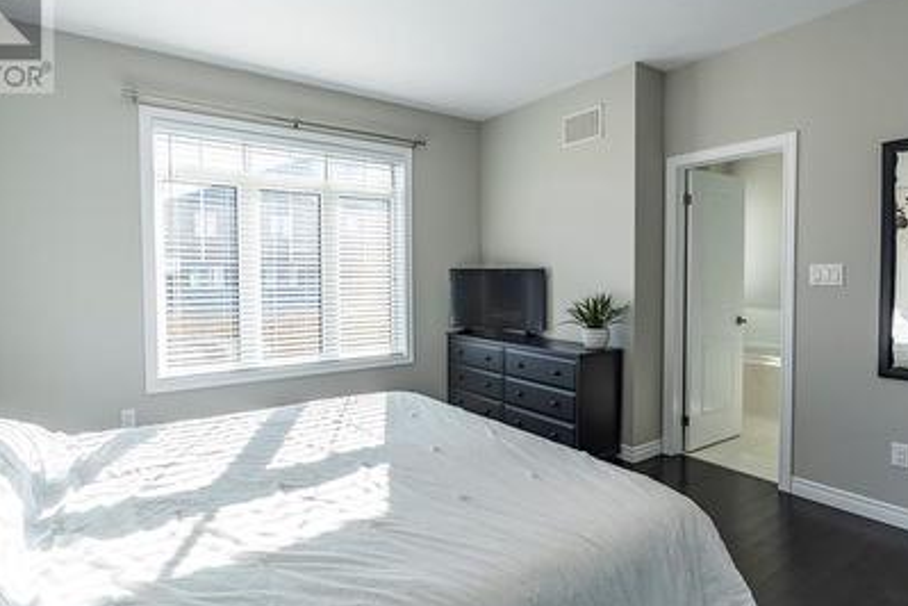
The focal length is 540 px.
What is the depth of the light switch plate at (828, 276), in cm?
294.6
